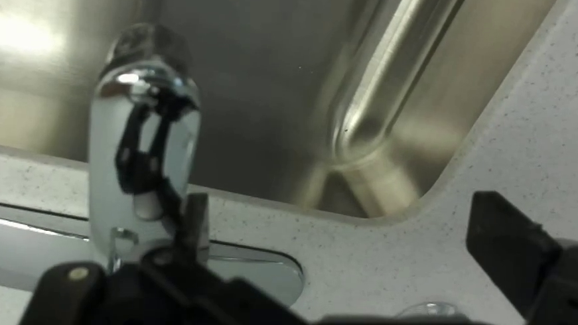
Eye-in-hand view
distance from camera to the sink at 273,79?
0.442m
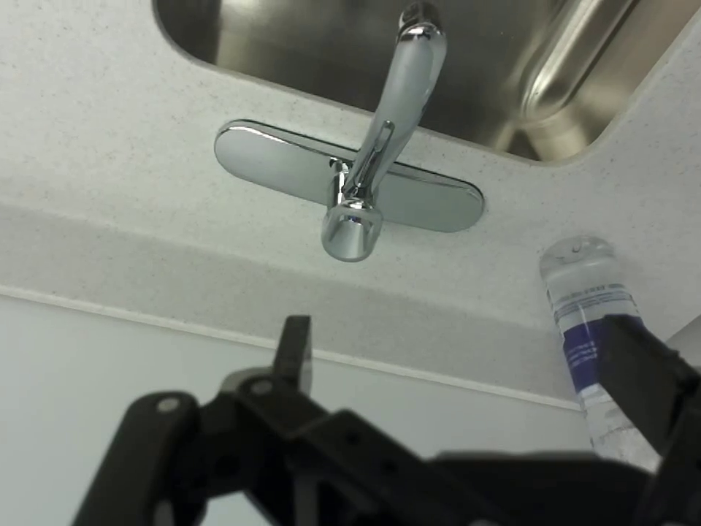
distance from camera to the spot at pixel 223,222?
0.545m
